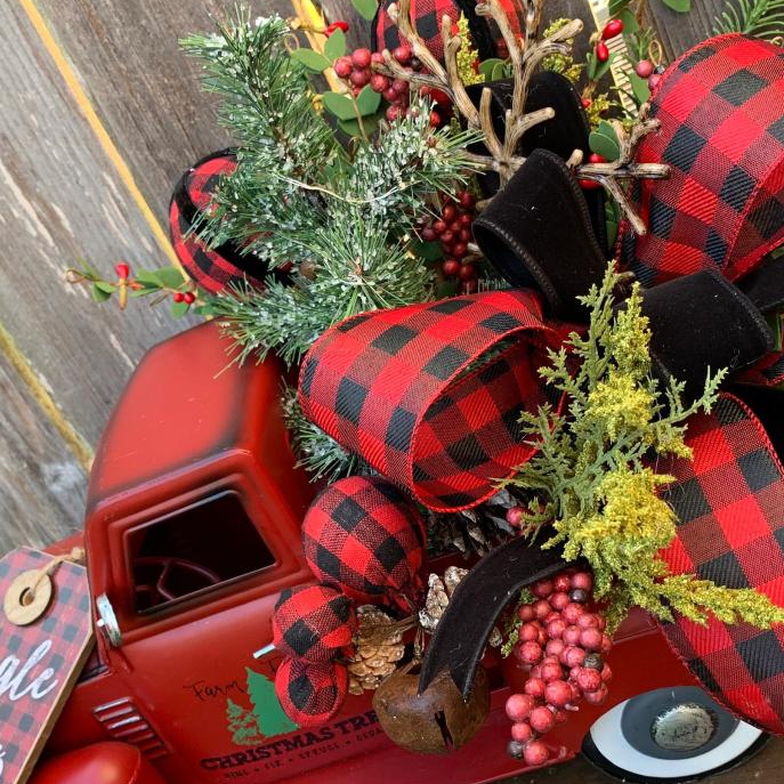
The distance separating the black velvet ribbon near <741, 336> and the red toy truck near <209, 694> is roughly 26.5 centimeters.
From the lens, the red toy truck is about 56.5 centimeters away.
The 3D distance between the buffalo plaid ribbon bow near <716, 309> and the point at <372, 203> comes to 13.3 centimeters.
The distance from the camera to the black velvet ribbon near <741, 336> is 43.6 centimeters.
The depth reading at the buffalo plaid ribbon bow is 43.8 centimeters.
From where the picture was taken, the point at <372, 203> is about 49.5 centimeters away.
